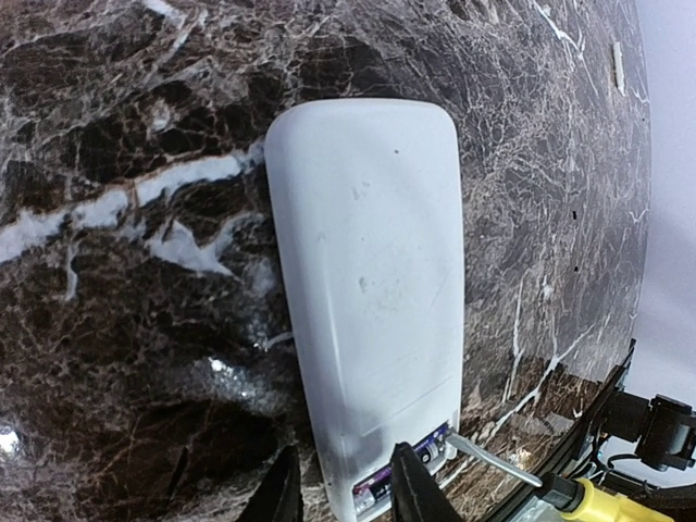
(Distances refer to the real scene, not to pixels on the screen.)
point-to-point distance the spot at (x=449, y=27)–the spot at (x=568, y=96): 12 centimetres.
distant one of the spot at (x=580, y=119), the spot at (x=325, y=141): The spot at (x=580, y=119).
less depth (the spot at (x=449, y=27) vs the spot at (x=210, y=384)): The spot at (x=210, y=384).
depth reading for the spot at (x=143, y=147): 7 centimetres.
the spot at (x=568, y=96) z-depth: 18 centimetres.
